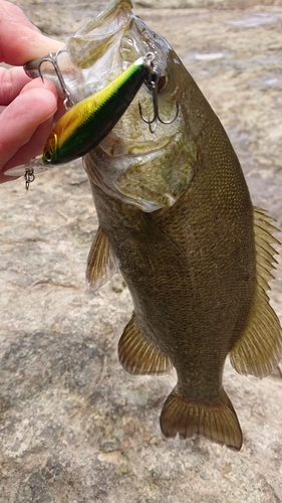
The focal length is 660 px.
(1) Looking at the fishing lure near 95,115, how wide is it?
Solution: approx. 0.6 inches
(2) Judging by the image, how wide do you think the treble hook near 155,104 is?
Solution: approx. 0.6 inches
(3) Please tell me the depth of the treble hook near 155,104 as seen from the camera.
Solution: approx. 10.9 inches
(4) What is the length of the treble hook near 155,104 at its widest or tallest, whichever is longer?
Solution: approx. 1.1 inches
